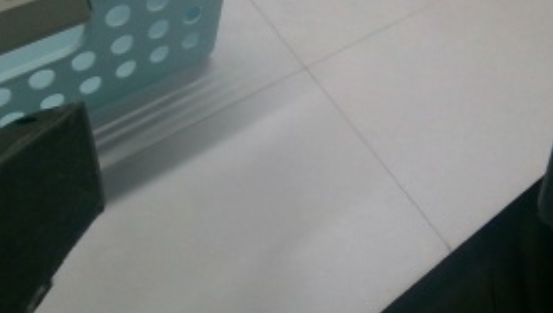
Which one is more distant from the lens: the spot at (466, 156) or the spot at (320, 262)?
I'd go with the spot at (466, 156).
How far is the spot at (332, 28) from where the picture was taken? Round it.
Somewhere near 24cm.
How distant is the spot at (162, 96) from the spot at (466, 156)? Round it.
I get 14cm.
